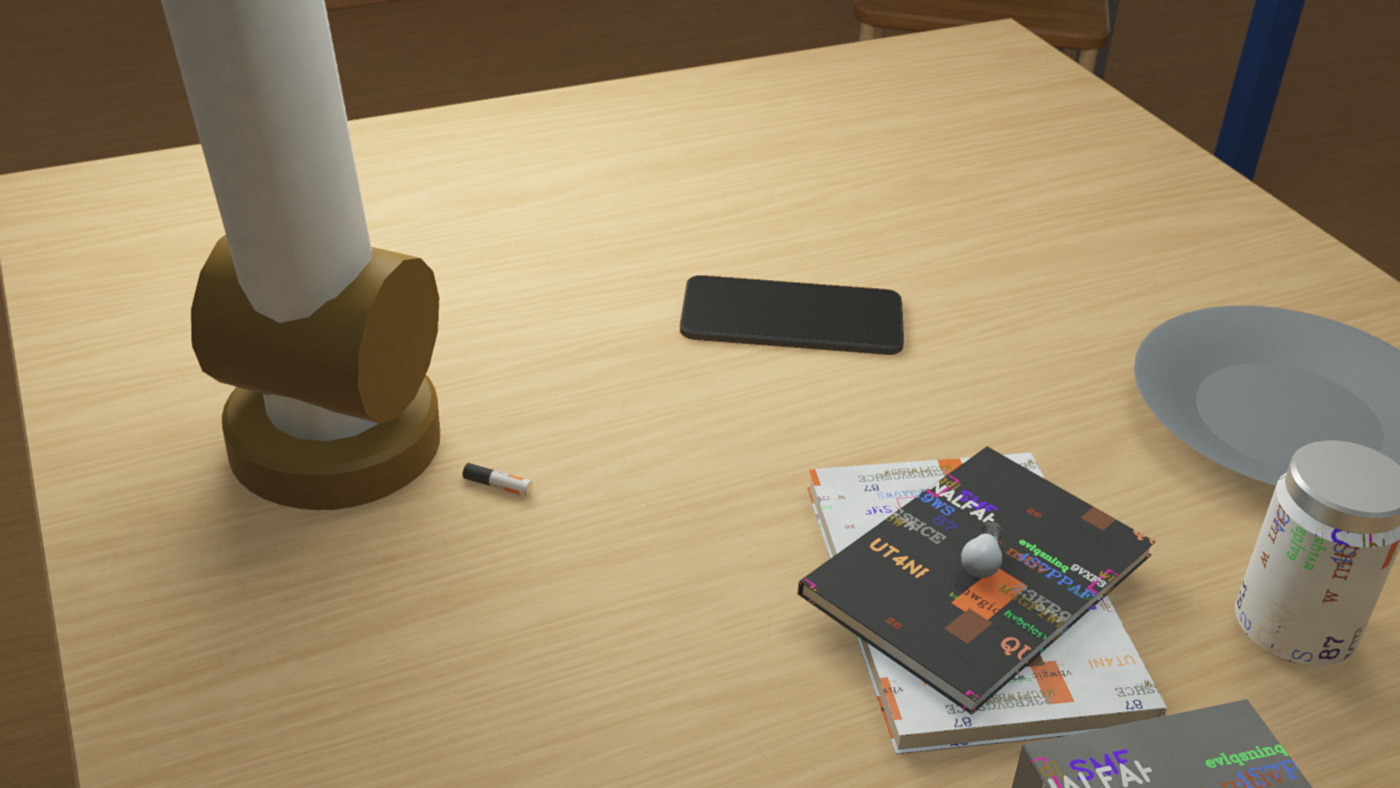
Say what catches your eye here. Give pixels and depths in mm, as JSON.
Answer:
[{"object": "jar", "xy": [1322, 553], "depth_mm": 789}, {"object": "battery", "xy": [497, 479], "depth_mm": 928}]

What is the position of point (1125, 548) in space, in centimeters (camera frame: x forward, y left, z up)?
(87.4, -24.7, -9.0)

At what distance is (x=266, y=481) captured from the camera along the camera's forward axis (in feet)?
2.960

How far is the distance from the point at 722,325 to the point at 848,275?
5.13 inches

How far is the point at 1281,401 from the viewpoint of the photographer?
40.71 inches

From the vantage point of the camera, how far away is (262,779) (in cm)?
75.1

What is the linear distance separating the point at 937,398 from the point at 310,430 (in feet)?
1.363

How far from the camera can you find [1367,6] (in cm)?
392.2

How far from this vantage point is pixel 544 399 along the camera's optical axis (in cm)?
101.0

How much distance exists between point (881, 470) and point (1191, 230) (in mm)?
443

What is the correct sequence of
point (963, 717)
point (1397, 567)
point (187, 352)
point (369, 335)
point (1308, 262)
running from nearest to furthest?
point (963, 717) < point (369, 335) < point (1397, 567) < point (187, 352) < point (1308, 262)

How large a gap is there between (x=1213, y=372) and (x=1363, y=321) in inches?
6.16

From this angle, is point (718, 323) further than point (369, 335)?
Yes

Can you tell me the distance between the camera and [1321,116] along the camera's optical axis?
3385mm

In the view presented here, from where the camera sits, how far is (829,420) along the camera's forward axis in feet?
3.294

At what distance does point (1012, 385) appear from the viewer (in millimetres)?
1044

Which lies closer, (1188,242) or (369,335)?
(369,335)

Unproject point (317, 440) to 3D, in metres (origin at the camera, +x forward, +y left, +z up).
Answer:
(0.911, 0.231, -0.028)
